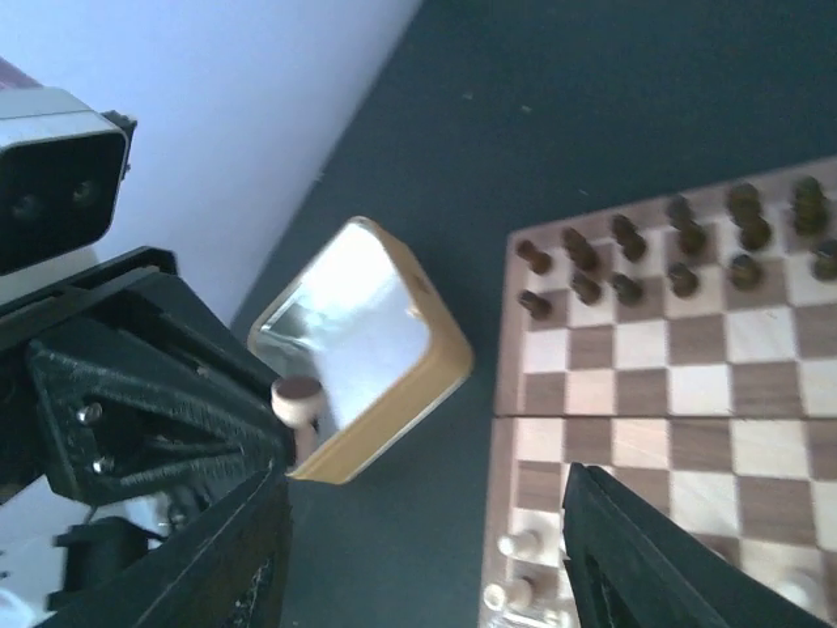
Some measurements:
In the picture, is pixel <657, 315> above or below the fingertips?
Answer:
above
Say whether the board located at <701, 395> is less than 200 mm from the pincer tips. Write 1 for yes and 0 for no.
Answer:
0
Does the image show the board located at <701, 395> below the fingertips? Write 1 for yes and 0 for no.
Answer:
0
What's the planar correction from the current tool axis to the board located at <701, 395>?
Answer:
right 152 mm / down 89 mm
